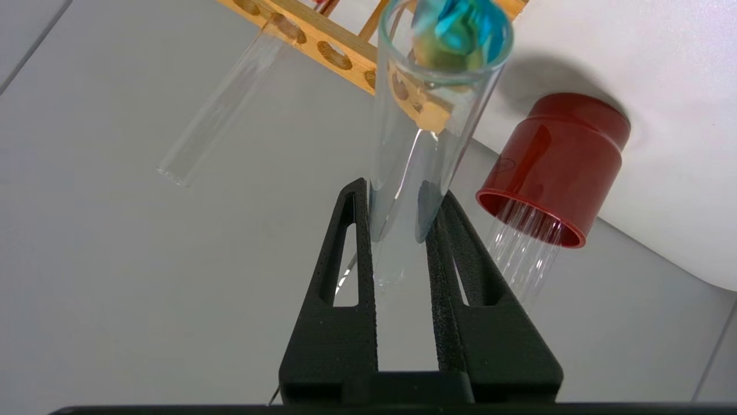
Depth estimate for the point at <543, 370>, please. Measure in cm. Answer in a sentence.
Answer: The estimated depth of the point at <543, 370> from the camera is 6.6 cm.
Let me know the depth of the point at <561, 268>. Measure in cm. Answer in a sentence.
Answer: Seen from the camera, the point at <561, 268> lies at a depth of 42.8 cm.
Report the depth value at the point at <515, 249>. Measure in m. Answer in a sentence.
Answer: The point at <515, 249> lies at roughly 0.420 m from the camera.
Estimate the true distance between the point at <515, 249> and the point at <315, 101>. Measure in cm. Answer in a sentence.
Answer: Taking depth into account, the point at <515, 249> and the point at <315, 101> are 28.0 cm apart.
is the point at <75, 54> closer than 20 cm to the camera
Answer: no
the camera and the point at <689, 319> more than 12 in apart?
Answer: yes
